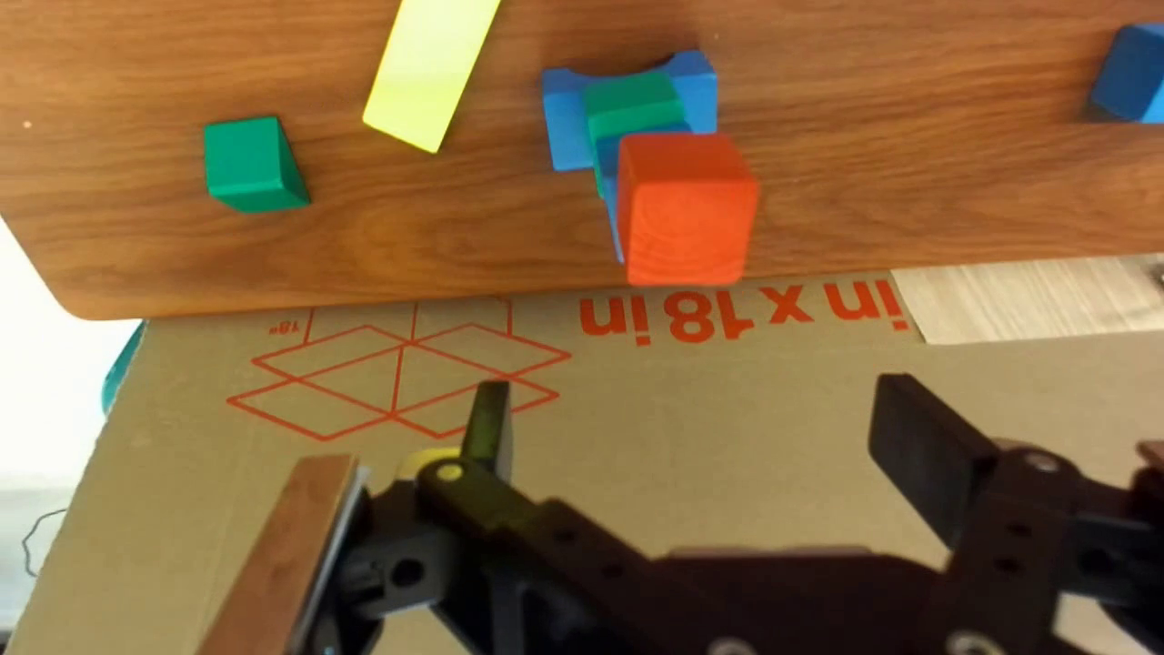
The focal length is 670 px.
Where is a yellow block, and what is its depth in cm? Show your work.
Location: (428, 74)
Opposite edges: (387, 44), (468, 78)
Span in the image = sqrt((468 - 387)^2 + (78 - 44)^2) = 88 px
Real span: about 3.0 cm
Depth = focal length * real span / span in the image = 670 * 3.0 / 88 = 22.8 cm
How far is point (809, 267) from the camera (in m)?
0.32
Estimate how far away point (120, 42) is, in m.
0.24
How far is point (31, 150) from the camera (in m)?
0.27
